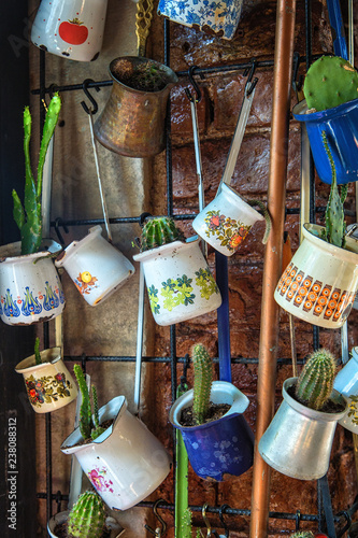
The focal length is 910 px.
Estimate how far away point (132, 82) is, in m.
1.02
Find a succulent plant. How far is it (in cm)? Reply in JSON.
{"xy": [31, 185], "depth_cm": 103.9}
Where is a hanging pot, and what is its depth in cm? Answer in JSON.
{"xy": [120, 457], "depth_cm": 98.8}
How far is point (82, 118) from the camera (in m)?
1.10
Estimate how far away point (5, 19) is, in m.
1.09
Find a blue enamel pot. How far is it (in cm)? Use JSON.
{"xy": [217, 435], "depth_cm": 93.6}
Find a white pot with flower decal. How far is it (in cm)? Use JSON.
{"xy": [175, 274], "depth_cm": 96.9}
